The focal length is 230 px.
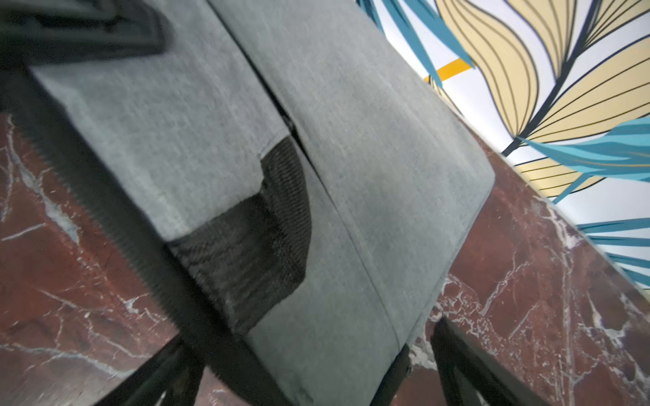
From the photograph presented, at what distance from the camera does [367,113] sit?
18.1 cm

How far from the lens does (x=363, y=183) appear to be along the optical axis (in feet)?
0.507

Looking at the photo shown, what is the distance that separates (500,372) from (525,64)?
350 millimetres

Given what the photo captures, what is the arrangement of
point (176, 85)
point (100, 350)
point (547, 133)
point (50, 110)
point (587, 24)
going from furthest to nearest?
point (547, 133) → point (587, 24) → point (100, 350) → point (176, 85) → point (50, 110)

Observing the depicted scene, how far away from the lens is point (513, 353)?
9.70 inches

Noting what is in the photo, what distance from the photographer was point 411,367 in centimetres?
20.6

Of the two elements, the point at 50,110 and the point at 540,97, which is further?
the point at 540,97

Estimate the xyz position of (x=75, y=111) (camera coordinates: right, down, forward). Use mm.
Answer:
(-71, -24, 66)

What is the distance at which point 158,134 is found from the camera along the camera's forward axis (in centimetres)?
7.7

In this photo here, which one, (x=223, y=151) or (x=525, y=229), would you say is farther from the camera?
(x=525, y=229)

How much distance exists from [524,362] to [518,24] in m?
0.350

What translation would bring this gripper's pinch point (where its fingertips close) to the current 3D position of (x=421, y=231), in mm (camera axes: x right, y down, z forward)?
(87, -26, 102)

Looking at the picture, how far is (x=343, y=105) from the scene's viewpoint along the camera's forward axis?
0.165 meters

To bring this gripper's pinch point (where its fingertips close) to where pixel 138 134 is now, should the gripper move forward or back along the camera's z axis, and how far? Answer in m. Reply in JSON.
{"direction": "back", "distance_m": 0.021}

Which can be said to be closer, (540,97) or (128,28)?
(128,28)

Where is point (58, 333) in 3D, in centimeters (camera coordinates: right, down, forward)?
(-16.5, 7.8, 14.3)

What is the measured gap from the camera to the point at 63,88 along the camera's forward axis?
6.5cm

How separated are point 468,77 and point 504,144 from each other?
0.116m

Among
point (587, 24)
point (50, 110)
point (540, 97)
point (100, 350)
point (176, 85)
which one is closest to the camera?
point (50, 110)

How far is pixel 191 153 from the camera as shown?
0.082 meters

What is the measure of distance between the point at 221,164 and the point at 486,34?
0.352m

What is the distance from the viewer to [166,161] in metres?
0.076

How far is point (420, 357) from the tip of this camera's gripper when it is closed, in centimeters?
17.1

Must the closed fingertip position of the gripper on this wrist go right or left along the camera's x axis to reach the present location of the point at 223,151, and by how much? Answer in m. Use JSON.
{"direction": "left", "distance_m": 0.038}

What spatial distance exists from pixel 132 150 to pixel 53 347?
6.36 inches

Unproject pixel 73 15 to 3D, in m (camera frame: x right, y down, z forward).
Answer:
(-0.070, -0.049, 0.065)

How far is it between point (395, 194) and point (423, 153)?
0.075 m
